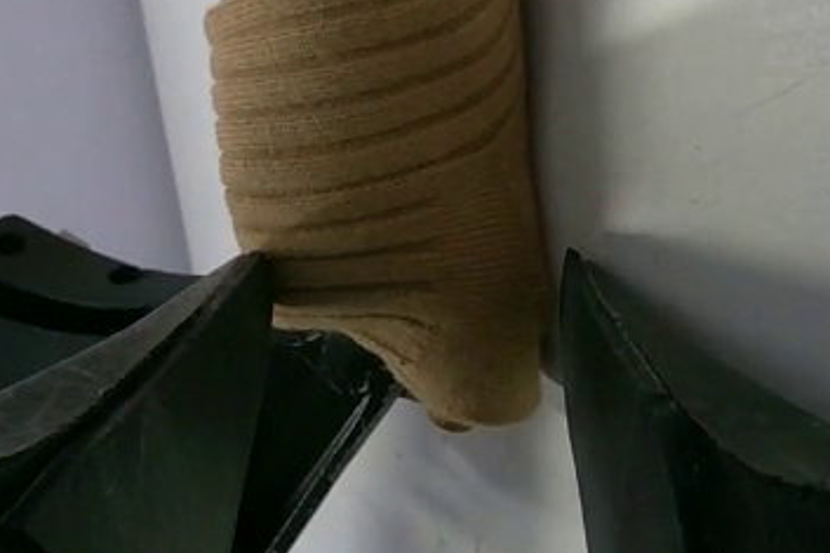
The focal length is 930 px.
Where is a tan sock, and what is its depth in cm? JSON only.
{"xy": [365, 52], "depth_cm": 13.5}
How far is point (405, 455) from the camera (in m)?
0.27
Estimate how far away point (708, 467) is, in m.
0.07
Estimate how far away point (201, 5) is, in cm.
48.3
